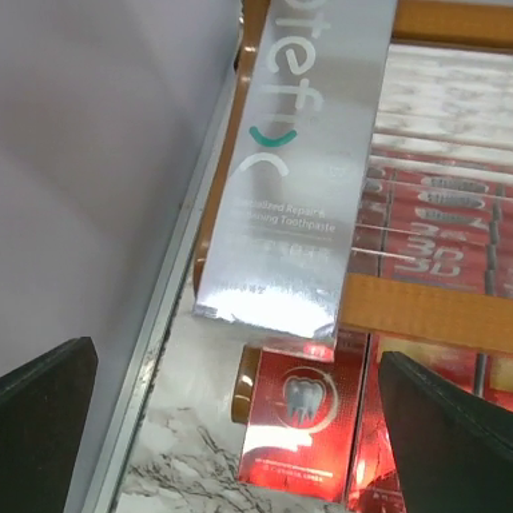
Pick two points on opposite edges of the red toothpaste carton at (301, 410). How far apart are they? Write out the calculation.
Physical size ≈ 5.5 cm
Edge pixels: (252, 403), (356, 419)
Size in the image = √((356 − 252)² + (419 − 403)²) = 105 px
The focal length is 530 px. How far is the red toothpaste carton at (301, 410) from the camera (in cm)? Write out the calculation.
Distance = focal length × physical size ÷ size in the image = 530 × 5.5 ÷ 105 = 27.8 cm
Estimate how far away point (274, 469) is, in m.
0.268
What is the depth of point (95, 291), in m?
0.324
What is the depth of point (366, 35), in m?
0.172
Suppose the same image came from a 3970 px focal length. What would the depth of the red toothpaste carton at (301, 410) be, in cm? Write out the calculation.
Distance = focal length × physical size ÷ size in the image = 3970 × 5.5 ÷ 105 = 208.0 cm
